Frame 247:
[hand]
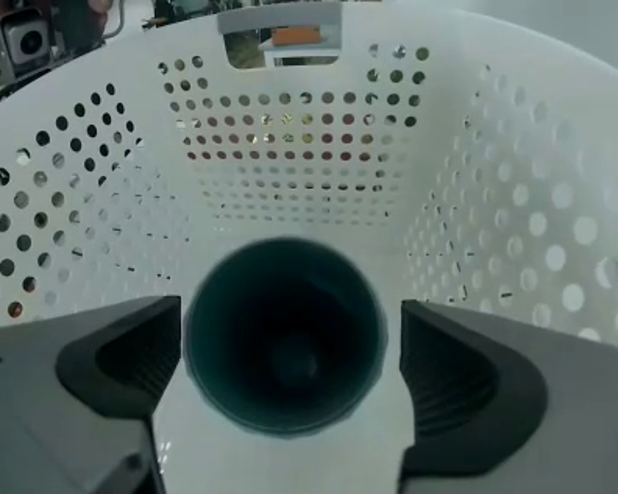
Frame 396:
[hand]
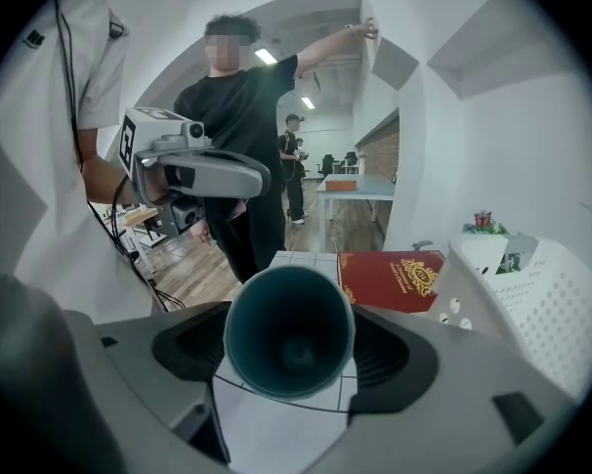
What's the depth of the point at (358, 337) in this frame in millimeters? approximately 73 mm
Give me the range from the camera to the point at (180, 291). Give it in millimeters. approximately 1266 mm
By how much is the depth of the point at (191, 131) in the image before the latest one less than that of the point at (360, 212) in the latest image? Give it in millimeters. 2631 mm
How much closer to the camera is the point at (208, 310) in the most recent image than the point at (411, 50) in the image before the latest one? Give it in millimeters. 41 mm
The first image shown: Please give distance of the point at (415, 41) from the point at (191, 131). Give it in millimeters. approximately 192 mm
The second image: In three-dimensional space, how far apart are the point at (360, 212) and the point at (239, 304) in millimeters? approximately 3084 mm
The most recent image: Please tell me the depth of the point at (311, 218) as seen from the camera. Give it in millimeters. approximately 2765 mm
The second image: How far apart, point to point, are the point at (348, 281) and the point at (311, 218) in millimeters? approximately 2540 mm
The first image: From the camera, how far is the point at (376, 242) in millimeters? approximately 277 mm
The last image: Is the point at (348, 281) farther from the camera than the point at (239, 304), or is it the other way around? the point at (348, 281)
